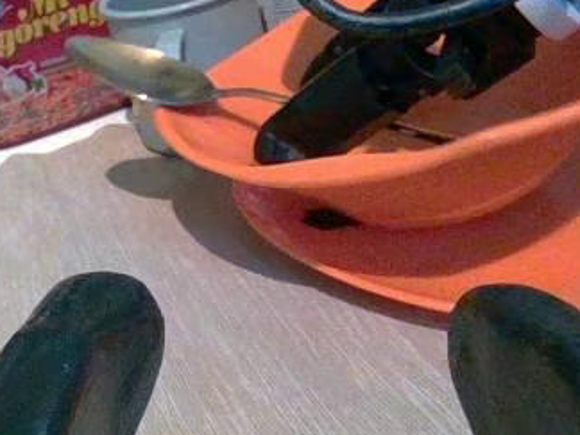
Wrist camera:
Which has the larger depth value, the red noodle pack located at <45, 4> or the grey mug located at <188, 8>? The red noodle pack, I'd say.
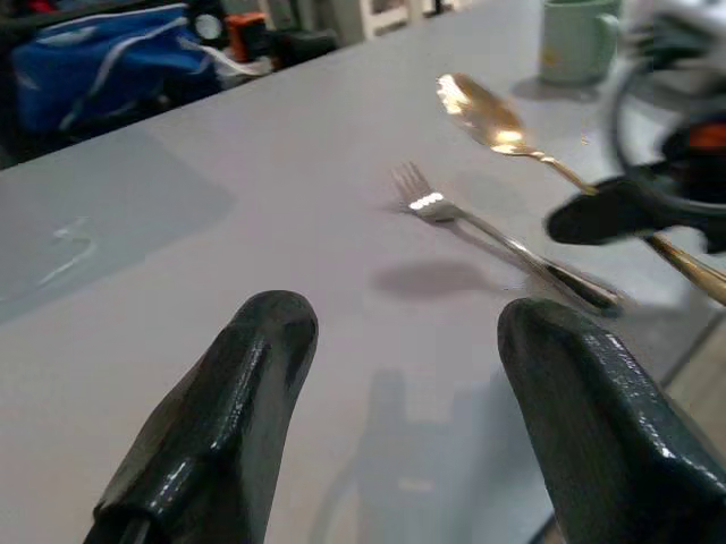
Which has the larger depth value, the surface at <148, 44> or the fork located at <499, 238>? The surface at <148, 44>, I'd say.
